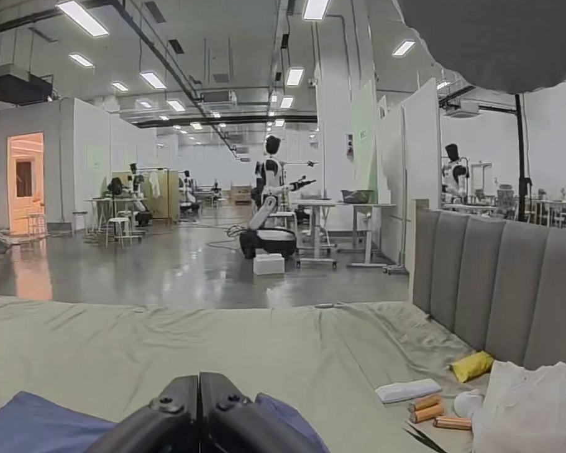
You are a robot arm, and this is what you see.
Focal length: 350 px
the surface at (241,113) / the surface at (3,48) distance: 230 inches
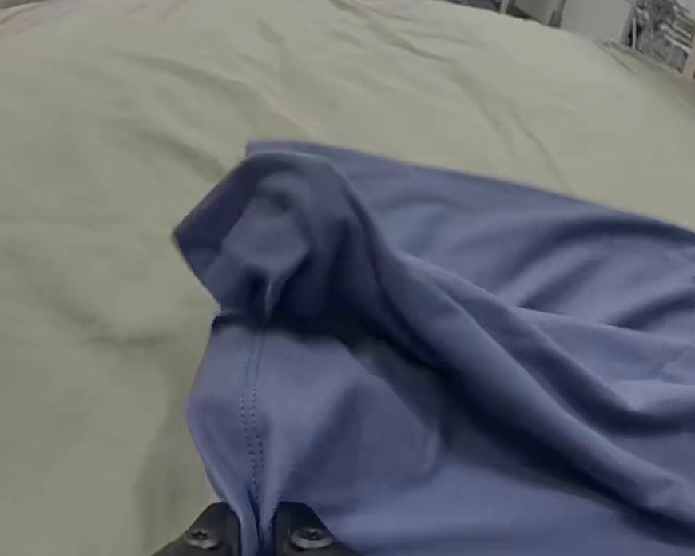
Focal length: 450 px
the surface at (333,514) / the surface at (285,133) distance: 10 inches
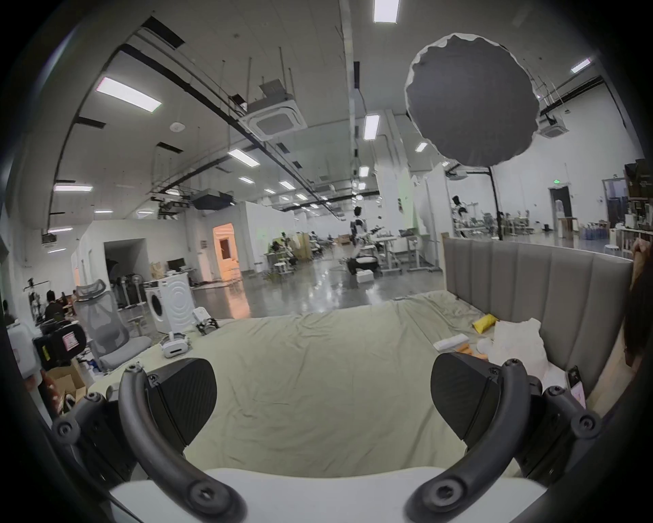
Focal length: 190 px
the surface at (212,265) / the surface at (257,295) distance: 175 inches
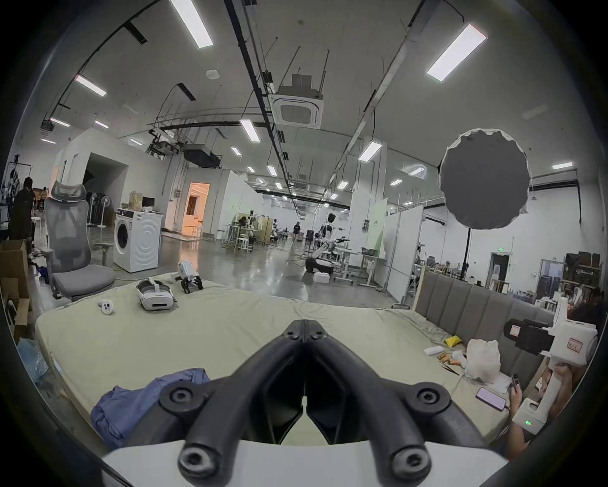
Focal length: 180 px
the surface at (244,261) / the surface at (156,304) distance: 153 inches
